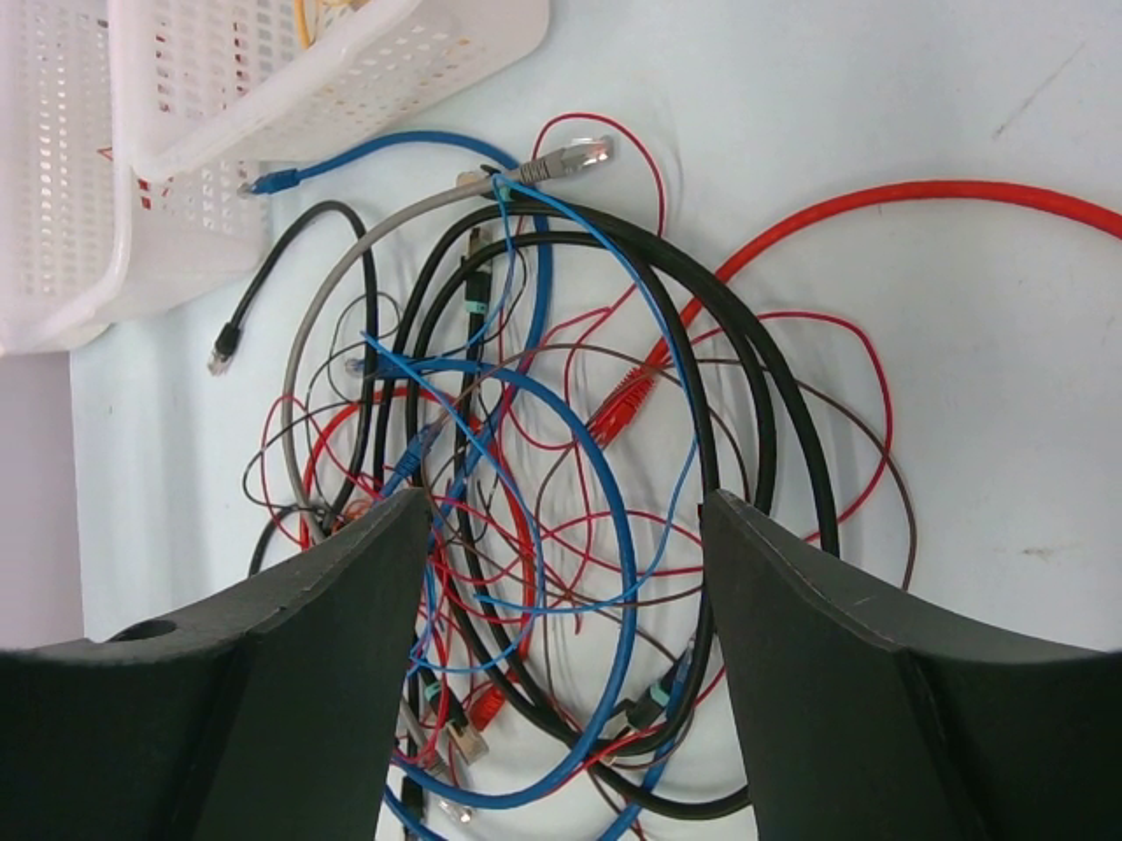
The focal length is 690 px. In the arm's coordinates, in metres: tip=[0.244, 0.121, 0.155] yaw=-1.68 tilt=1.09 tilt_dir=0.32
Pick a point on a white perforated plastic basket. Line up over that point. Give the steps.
White perforated plastic basket: pixel (220, 83)
Going straight down, the gripper lands at: (799, 483)
Offset right in the image ≈ -0.314 m
Offset up in the image ≈ 0.236 m
Image right, in the arm's axes = (cos(yaw), sin(yaw)) = (cos(-1.68), sin(-1.68)) = (-0.109, -0.994)
Image up, in the arm's axes = (-sin(yaw), cos(yaw)) = (0.994, -0.109)
Move = offset right · image right + offset up · image up = -0.314 · (-0.109, -0.994) + 0.236 · (0.994, -0.109) = (0.269, 0.286) m
Target = tip + move = (0.244, 0.121) + (0.269, 0.286) = (0.513, 0.407) m
Distance to move = √(0.269² + 0.286²) = 0.393 m
Lined up already (within 0.02 m)? 0.393 ≥ 0.02, so no
